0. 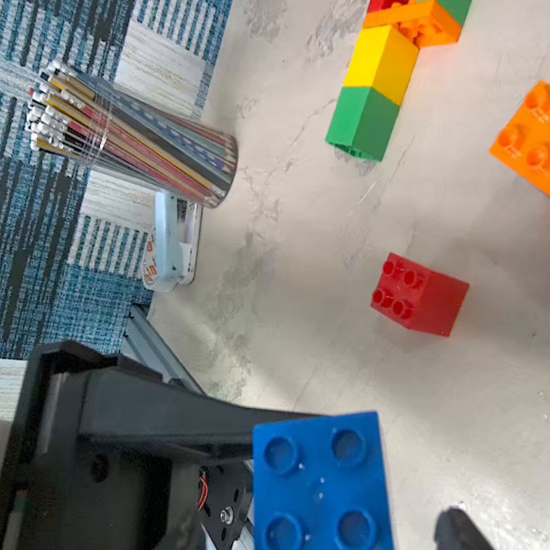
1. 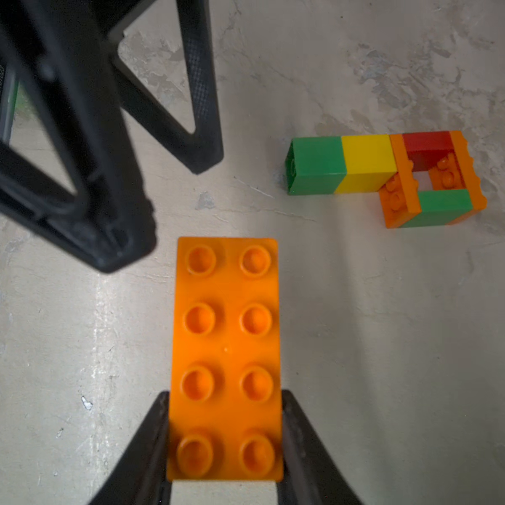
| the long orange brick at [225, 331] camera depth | 89 mm |
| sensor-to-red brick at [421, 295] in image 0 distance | 232 mm |
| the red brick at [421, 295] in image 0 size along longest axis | 48 mm |
